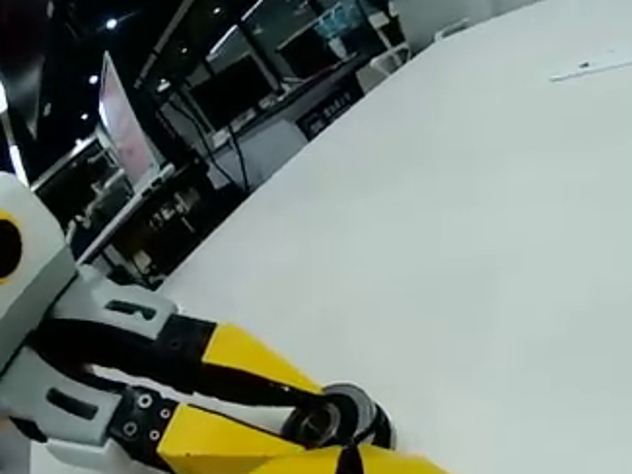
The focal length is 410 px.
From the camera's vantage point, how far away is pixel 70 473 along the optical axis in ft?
0.838

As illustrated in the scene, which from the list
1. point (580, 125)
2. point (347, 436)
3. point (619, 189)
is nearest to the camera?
point (347, 436)

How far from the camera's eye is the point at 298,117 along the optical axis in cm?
206.2

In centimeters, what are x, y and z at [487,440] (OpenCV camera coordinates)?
(5.4, 6.4, 11.0)

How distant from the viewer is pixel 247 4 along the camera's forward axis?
377.0 cm

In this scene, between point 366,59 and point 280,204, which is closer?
point 280,204

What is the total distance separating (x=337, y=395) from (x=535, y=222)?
126 mm

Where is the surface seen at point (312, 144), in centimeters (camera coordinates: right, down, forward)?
(-0.7, -15.4, 67.6)

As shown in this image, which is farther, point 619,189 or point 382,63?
point 382,63

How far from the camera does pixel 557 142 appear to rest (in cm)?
22.6

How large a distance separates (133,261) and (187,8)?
2.904 meters

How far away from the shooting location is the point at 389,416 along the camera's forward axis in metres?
0.144

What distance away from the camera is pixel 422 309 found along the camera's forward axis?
0.184 metres

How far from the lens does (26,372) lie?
13.2 cm

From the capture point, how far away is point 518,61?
1.384ft

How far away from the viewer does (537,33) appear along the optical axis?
19.08 inches

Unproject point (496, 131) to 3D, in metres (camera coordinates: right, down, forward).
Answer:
(0.141, -0.085, 0.295)

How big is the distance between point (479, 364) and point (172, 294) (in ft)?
1.322

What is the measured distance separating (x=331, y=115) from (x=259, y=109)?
76.9 cm

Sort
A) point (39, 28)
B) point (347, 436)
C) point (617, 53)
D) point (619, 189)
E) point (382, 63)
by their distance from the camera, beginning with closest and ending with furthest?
point (347, 436) → point (619, 189) → point (617, 53) → point (39, 28) → point (382, 63)

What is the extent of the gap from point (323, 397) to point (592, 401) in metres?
0.093

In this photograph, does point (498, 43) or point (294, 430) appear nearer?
point (294, 430)

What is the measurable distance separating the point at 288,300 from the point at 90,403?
16.3 cm
